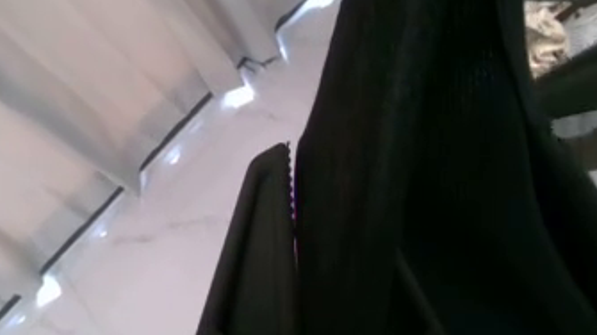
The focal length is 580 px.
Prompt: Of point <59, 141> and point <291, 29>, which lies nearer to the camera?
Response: Point <59, 141>

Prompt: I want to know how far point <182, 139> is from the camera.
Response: 1.66 meters

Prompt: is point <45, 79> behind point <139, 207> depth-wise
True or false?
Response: False

